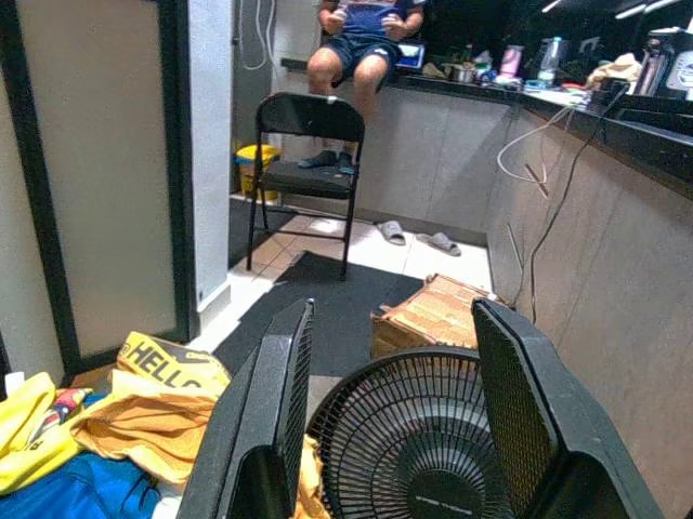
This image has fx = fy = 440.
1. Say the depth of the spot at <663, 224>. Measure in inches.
roughly 24.1 inches
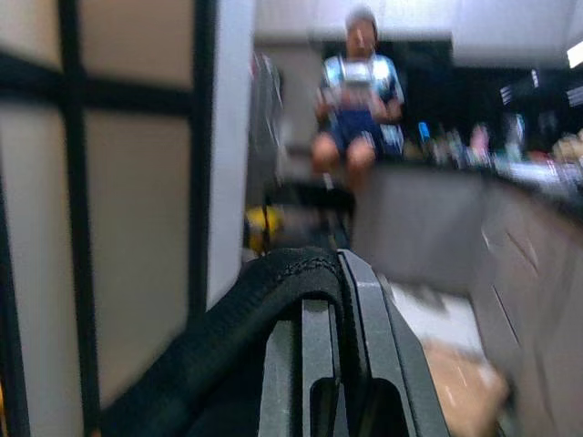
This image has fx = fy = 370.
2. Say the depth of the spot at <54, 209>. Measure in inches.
roughly 30.7 inches
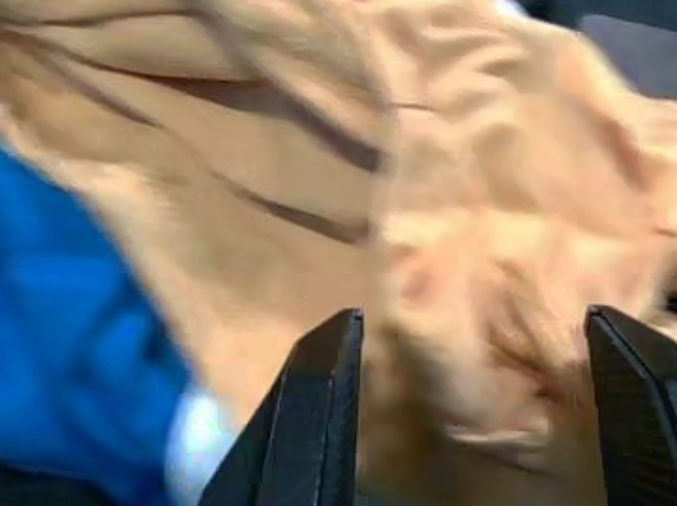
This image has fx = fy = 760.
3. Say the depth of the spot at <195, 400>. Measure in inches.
roughly 6.3 inches
